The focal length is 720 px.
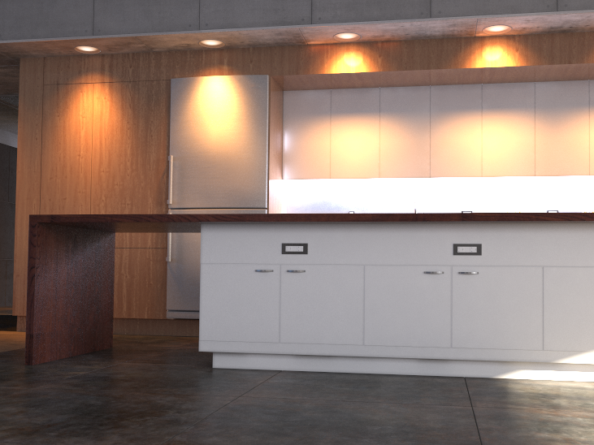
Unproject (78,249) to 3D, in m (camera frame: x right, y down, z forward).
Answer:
(-1.56, 0.20, 5.16)

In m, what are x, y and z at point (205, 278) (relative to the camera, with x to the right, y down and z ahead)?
(-0.58, 0.35, 4.52)

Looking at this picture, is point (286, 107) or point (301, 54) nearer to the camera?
point (301, 54)

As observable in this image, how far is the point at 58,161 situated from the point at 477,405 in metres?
5.15

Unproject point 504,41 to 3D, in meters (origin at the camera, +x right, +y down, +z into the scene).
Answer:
(1.82, -1.59, 6.34)

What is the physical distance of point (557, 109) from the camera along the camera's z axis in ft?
22.1

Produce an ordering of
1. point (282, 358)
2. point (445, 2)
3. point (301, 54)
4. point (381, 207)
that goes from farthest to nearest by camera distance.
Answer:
point (381, 207) > point (301, 54) > point (445, 2) > point (282, 358)

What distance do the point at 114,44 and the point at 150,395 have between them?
424 cm

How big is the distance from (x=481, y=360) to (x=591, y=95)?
3.59m

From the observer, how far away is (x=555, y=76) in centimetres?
661

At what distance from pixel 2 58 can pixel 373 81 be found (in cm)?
369

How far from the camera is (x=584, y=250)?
161 inches

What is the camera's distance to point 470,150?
22.5 feet

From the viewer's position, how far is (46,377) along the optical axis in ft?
13.3

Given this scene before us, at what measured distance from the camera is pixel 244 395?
3525 mm

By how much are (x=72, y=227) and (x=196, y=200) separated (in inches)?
69.7

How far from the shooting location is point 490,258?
4.19m

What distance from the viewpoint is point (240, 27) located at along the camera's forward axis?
20.7 feet

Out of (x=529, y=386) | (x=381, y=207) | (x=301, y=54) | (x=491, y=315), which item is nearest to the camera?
(x=529, y=386)

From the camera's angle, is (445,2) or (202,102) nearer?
(445,2)

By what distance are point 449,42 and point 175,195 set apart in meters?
2.86

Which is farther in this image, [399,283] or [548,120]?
[548,120]

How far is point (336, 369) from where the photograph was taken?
4.38m
